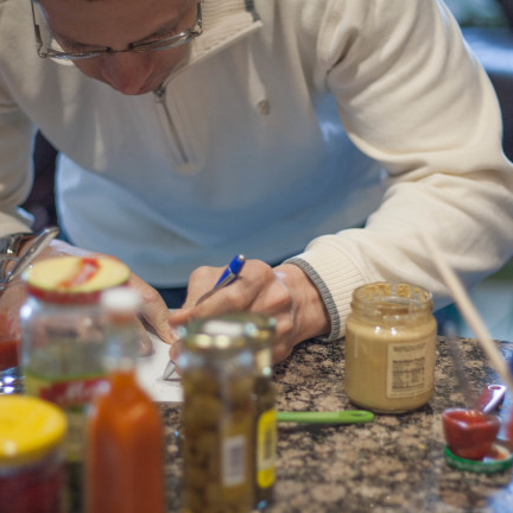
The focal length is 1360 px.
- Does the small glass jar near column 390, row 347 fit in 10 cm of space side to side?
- yes
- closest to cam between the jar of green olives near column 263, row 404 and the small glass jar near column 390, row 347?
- the jar of green olives
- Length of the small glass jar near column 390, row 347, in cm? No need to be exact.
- 10 cm
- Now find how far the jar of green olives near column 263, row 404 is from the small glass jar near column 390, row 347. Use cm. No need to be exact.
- 18 cm
